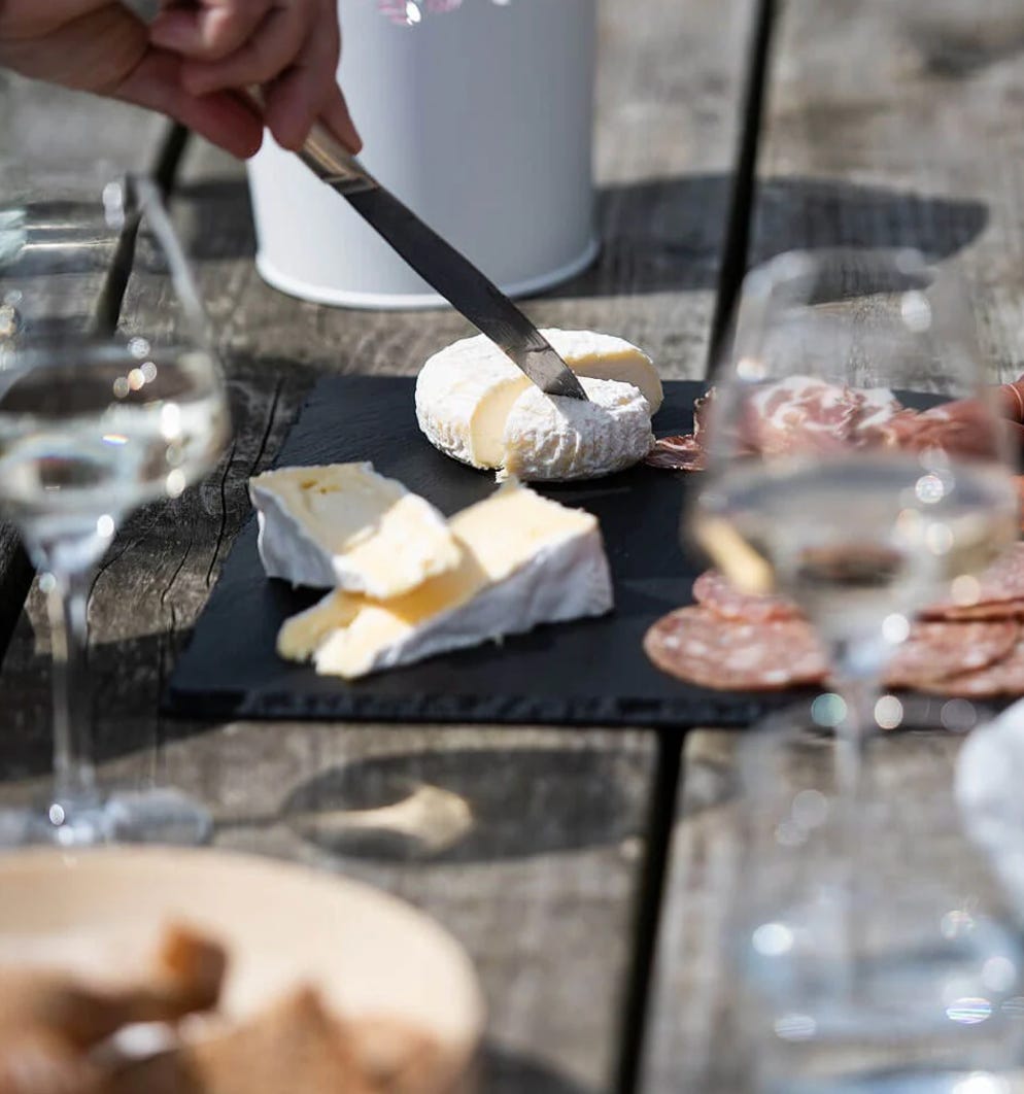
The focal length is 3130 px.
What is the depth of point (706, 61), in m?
1.595
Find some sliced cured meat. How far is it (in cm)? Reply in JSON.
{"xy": [736, 650], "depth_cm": 94.8}
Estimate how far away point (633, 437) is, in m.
1.083
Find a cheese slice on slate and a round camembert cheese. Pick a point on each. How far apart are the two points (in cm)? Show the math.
Cheese slice on slate: at (469, 597), depth ≈ 95.1 cm
Round camembert cheese: at (534, 419), depth ≈ 107.6 cm
Offset across the image ≈ 6.3 cm
Depth offset = 107.6 - 95.1 = 12.5 cm
Total distance = √(offset across the image² + depth offset²) = √(6.3² + 12.5²) = 14.0 cm
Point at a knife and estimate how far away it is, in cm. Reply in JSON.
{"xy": [440, 263], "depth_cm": 108.8}
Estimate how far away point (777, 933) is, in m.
0.797
